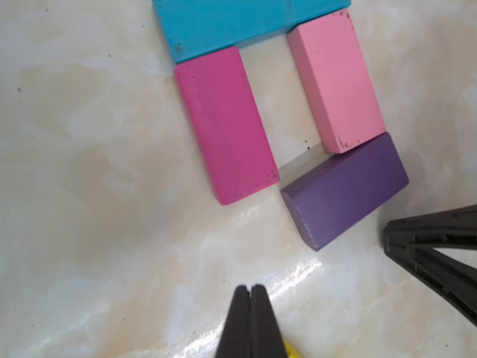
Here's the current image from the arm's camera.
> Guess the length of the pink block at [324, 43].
6.0 cm
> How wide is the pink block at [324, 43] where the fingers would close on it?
3.1 cm
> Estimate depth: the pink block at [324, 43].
14.0 cm
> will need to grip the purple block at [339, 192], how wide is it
3.1 cm
